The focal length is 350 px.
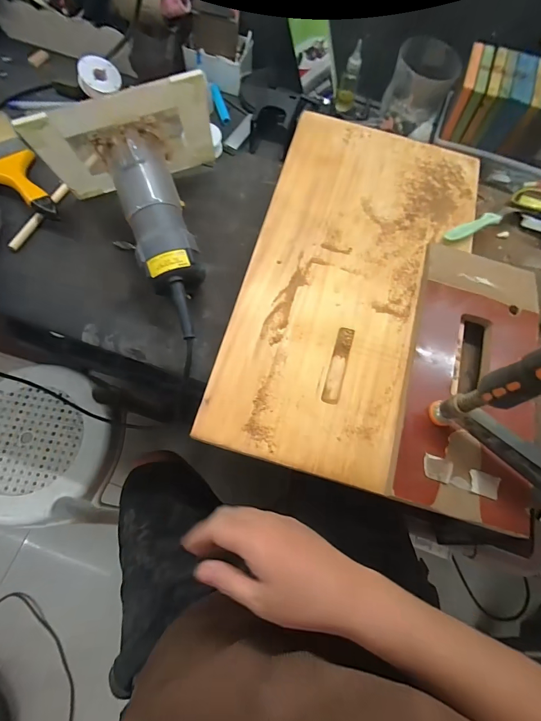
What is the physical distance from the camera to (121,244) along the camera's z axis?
482mm

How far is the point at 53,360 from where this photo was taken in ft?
2.608

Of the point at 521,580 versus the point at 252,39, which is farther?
the point at 521,580

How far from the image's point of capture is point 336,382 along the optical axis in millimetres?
420

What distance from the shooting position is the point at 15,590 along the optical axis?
0.982 m

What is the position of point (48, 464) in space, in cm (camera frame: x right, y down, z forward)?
(-43.4, 20.4, 67.7)

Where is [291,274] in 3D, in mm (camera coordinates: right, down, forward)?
(27, -112, 451)

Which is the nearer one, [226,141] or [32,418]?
[226,141]

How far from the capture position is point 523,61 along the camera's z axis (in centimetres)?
48.5

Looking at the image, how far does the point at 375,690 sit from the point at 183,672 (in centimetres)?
16.3

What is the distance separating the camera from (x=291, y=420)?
389mm

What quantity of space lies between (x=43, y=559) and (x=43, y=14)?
1310 millimetres

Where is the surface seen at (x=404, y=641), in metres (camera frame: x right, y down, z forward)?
(0.109, 0.230, 0.283)

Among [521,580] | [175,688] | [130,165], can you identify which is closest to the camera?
[175,688]

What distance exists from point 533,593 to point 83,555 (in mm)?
1365

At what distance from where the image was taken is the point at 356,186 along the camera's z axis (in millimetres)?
507

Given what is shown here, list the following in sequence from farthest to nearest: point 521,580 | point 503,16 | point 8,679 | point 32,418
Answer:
point 521,580, point 8,679, point 32,418, point 503,16

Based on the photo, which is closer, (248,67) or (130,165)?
(130,165)

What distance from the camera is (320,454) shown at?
381 millimetres

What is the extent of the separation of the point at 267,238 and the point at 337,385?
21.7cm

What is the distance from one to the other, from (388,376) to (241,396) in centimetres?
17.9

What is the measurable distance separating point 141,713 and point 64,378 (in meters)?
0.635

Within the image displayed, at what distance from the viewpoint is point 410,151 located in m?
0.539
